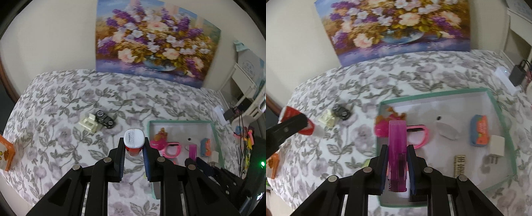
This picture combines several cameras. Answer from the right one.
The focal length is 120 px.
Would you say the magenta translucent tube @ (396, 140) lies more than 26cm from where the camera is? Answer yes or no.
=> No.
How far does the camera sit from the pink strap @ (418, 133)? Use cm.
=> 24.4
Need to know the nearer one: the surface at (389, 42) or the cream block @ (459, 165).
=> cream block @ (459, 165)
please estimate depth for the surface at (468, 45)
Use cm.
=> 37.0
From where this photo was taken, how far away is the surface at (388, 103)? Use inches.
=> 11.2
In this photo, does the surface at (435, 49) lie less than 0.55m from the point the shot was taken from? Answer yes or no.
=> Yes.
